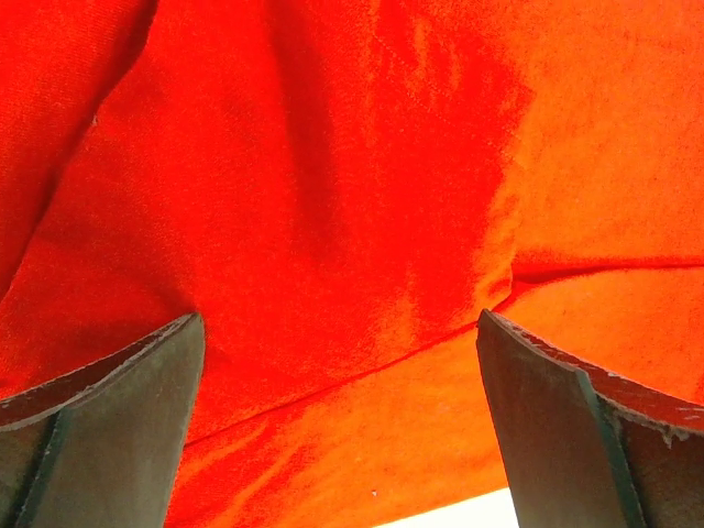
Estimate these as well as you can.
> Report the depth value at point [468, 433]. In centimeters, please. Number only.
22.1
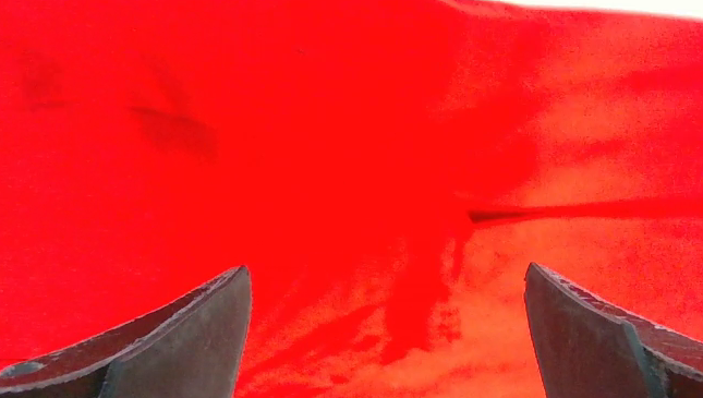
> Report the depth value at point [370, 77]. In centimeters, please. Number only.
18.5
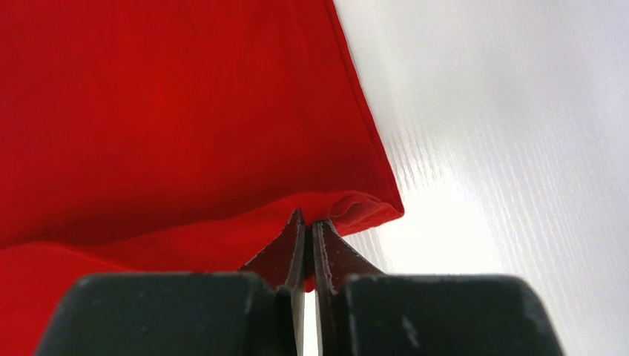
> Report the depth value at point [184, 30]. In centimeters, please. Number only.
23.0
